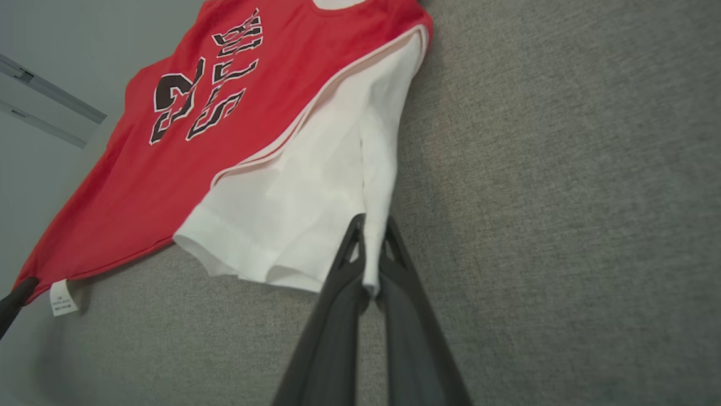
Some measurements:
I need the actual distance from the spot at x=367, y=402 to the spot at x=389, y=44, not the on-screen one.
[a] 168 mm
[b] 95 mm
[a] 168 mm
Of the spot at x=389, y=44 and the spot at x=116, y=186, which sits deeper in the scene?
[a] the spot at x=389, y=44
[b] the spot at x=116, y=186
[b] the spot at x=116, y=186
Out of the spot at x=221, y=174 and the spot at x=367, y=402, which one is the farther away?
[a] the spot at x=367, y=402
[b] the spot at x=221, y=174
[b] the spot at x=221, y=174
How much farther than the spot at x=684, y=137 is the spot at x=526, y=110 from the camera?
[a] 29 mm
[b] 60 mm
[a] 29 mm
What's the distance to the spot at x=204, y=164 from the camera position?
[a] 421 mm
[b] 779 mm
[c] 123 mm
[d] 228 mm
[d] 228 mm
